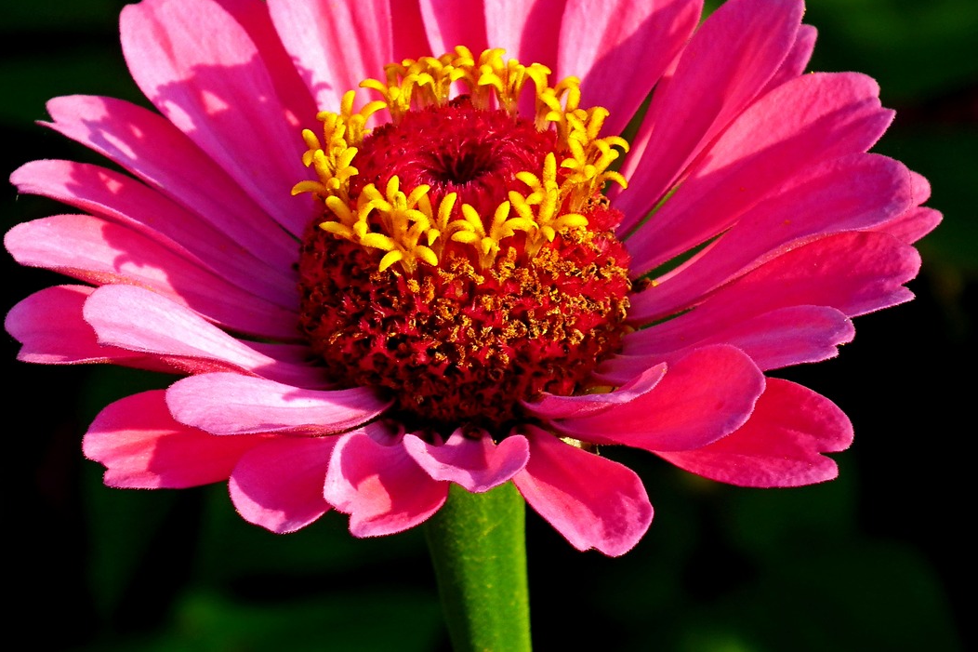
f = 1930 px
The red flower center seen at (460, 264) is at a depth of 14.5 cm.
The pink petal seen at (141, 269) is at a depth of 14.7 cm.
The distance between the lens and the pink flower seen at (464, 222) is 14.4 cm.
